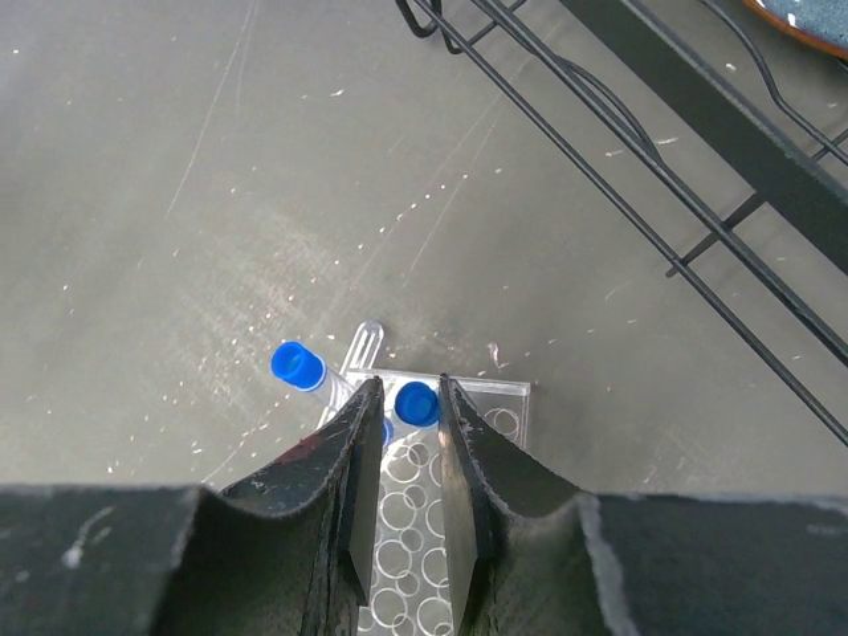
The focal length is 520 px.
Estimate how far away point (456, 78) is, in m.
0.258
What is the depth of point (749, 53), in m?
0.222
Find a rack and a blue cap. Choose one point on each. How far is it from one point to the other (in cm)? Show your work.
Rack: pixel (787, 179), depth ≈ 7.9 cm
Blue cap: pixel (416, 403), depth ≈ 13.5 cm
Gap across the image ≈ 7.2 cm
Depth gap = 13.5 − 7.9 = 5.6 cm
Total distance = √(gap across the image² + depth gap²) = √(7.2² + 5.6²) = 9.1 cm
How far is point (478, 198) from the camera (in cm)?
24.8
